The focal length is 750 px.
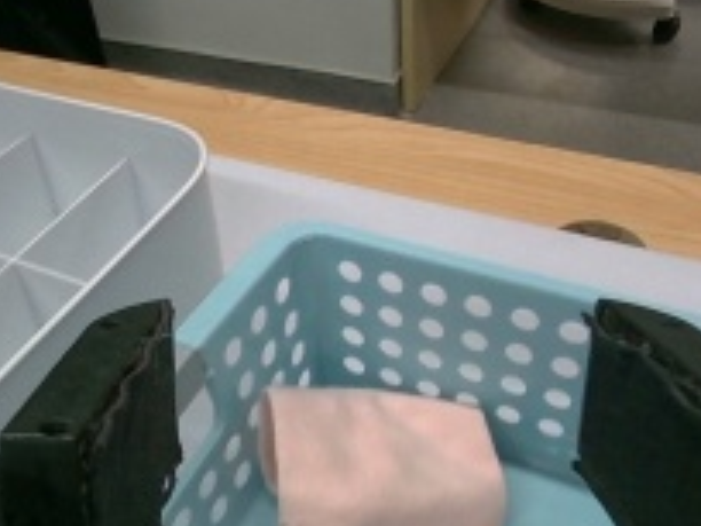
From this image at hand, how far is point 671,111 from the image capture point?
154.7cm

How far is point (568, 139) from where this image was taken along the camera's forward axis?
4.916 ft

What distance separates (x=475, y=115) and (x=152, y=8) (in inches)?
29.04

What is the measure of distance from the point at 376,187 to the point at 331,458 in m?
0.233

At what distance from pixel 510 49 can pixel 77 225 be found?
5.294ft

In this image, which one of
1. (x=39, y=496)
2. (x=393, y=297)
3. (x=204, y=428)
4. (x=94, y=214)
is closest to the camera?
(x=39, y=496)

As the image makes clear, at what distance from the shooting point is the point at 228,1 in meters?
1.572

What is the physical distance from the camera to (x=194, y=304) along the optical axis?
31.4 cm

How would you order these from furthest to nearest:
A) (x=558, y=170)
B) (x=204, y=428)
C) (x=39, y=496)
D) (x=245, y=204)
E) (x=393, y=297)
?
(x=558, y=170) > (x=245, y=204) > (x=393, y=297) > (x=204, y=428) > (x=39, y=496)

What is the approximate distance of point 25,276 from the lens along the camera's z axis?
0.955ft

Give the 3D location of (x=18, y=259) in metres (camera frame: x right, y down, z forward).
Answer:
(-0.133, -0.001, 0.293)

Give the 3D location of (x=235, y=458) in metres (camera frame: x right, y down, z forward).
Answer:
(-0.039, 0.065, 0.244)

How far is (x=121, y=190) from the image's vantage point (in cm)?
34.1

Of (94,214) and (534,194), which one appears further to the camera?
(534,194)

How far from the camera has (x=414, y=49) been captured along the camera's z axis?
1.511 metres

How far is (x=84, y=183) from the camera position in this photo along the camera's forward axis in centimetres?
36.6

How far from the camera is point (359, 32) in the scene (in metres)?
1.517

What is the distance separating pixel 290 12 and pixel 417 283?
1.399 meters

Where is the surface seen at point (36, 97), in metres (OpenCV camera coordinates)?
(-0.147, -0.077, 0.347)

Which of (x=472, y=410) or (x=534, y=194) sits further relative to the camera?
(x=534, y=194)

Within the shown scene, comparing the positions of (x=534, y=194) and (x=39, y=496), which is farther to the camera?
(x=534, y=194)

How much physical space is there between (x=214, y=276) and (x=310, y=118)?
0.205 metres

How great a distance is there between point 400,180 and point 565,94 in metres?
1.292
